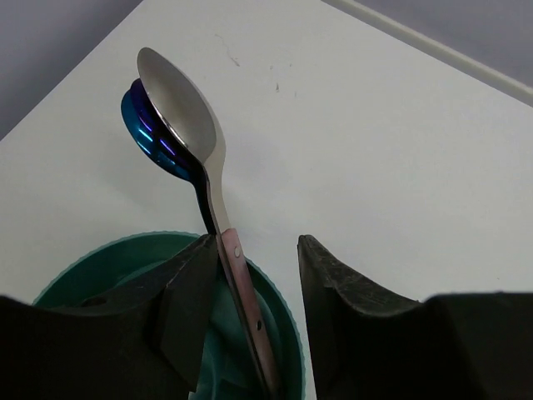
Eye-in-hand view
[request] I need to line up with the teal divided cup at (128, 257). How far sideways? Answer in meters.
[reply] left by 0.074 meters
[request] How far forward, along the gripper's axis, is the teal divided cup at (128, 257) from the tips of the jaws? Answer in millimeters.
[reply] roughly 12 millimeters
